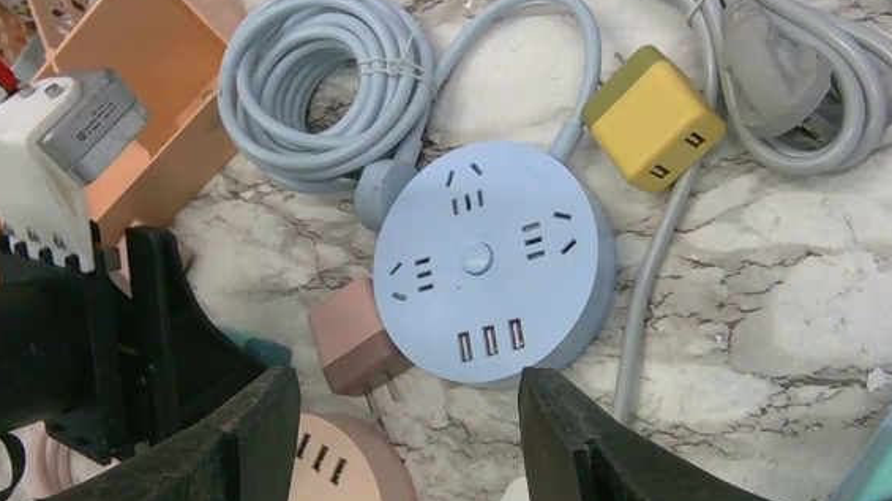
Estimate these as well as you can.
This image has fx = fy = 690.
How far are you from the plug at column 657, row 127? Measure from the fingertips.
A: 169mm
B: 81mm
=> A
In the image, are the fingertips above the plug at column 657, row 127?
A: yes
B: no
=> B
